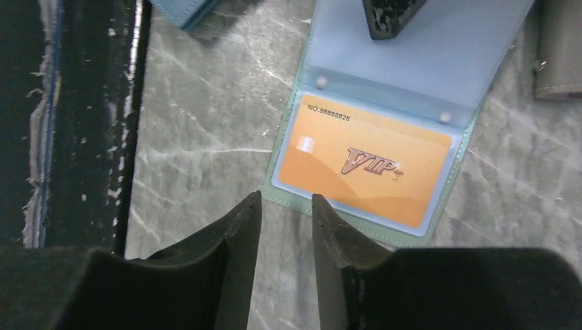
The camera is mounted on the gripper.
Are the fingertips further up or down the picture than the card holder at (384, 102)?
down
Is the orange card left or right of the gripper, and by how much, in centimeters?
4.4 right
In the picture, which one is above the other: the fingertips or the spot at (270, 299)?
the fingertips
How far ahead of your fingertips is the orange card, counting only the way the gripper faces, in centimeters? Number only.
3.0
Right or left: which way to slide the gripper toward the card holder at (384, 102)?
right
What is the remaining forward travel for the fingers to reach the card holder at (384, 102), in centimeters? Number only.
5.2
